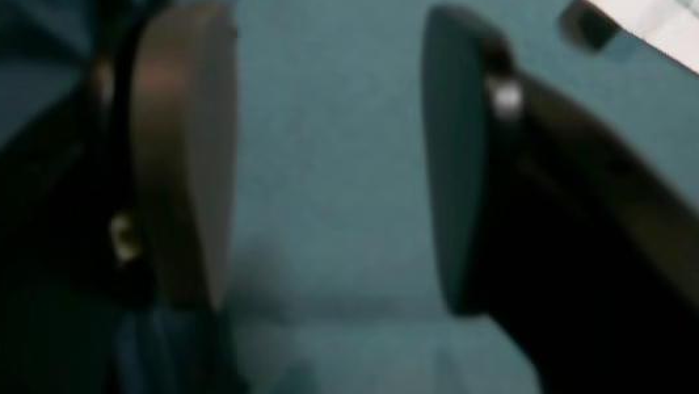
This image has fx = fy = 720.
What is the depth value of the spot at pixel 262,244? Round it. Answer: About 19 cm from the camera.
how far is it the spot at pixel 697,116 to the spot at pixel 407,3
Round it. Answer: Approximately 8 cm.
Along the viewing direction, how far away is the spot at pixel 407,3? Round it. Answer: 19 cm or so.
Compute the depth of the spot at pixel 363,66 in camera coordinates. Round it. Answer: Roughly 19 cm from the viewpoint.
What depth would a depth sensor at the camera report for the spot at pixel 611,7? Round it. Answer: 18 cm from the camera.
